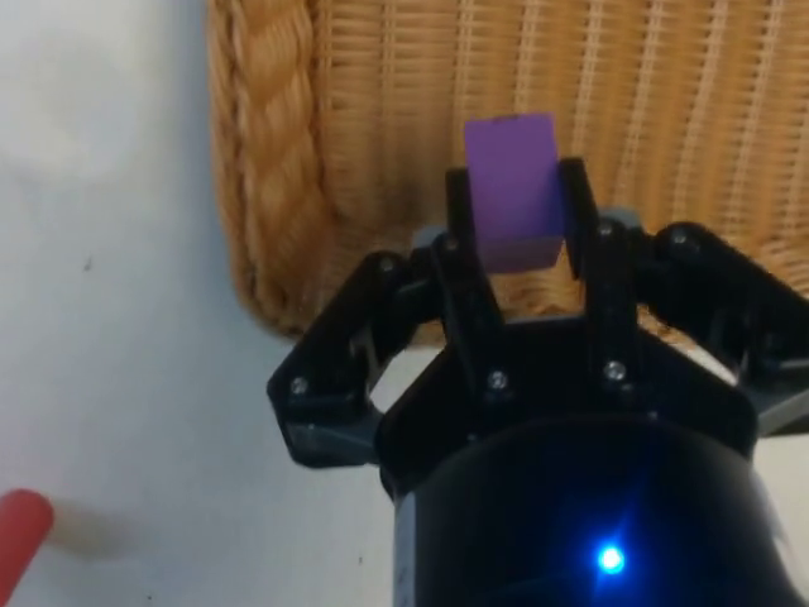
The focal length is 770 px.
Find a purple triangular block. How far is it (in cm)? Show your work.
Location: (512, 190)
Edge pixels: (505, 118), (526, 271)
Span in the image = √((526 − 505)² + (271 − 118)²) = 154 px
Actual span ≈ 4.4 cm
Depth = focal length × actual span / span in the image = 770 × 4.4 / 154 = 22.0 cm
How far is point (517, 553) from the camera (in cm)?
10.6
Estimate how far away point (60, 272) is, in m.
0.34
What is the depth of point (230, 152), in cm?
25.9
